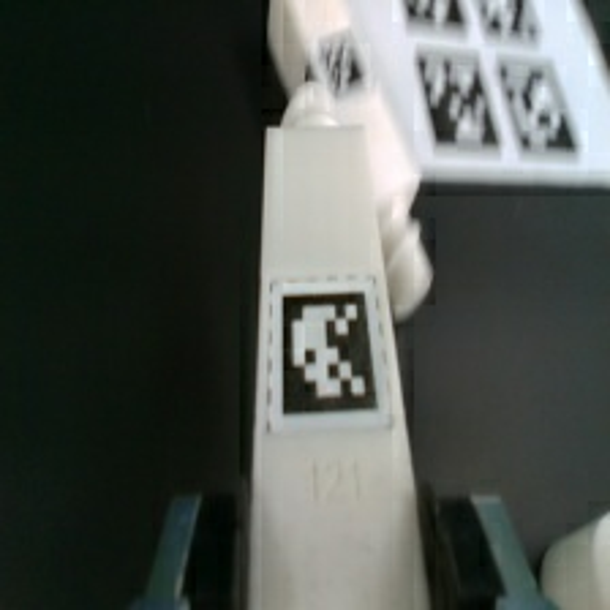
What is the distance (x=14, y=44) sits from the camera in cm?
24.8

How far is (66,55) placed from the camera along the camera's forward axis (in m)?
0.25

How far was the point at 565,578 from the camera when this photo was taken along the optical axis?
20.6 centimetres

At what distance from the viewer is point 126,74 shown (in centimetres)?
26.0

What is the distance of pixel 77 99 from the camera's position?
24.6 centimetres

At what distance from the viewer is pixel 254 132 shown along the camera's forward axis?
0.27m

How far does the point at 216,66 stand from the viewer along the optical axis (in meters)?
0.28

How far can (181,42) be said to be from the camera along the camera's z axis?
0.28 metres

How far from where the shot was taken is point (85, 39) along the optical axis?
0.26 m

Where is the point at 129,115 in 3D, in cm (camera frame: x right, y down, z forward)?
(-10.4, -6.0, 25.1)
